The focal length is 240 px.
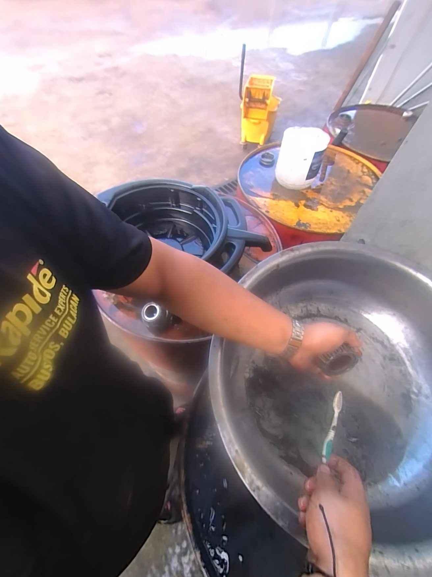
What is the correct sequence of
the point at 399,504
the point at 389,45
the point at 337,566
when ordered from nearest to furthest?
the point at 337,566 < the point at 399,504 < the point at 389,45

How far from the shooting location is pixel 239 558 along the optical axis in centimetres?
40.0

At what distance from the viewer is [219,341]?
44.3 centimetres

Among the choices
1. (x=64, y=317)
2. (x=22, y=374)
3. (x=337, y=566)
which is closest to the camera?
(x=22, y=374)

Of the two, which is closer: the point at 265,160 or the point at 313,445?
the point at 313,445

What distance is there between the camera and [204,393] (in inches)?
20.44

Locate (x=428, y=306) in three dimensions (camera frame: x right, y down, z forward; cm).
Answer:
(43.1, 3.6, 48.9)

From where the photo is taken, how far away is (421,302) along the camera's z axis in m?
0.496

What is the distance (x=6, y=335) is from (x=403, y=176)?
59.5 centimetres

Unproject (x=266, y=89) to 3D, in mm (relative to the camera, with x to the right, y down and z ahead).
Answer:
(453, -1780, 2160)

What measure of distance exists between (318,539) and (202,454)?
27.2 centimetres

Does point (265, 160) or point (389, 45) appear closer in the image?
point (265, 160)

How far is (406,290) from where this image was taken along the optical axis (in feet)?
1.663

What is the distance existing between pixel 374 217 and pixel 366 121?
111.8 cm

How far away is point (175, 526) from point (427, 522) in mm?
1079

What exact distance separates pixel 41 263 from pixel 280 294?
498 millimetres

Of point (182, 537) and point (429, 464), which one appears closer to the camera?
point (429, 464)

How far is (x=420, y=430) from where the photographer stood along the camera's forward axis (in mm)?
463

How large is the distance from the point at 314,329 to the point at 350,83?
131.6 centimetres

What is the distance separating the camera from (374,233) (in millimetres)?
530

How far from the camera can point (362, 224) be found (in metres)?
0.532

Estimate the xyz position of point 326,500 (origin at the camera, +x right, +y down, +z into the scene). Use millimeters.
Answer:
(125, 239, 272)

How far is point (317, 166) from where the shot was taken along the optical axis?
81.4cm
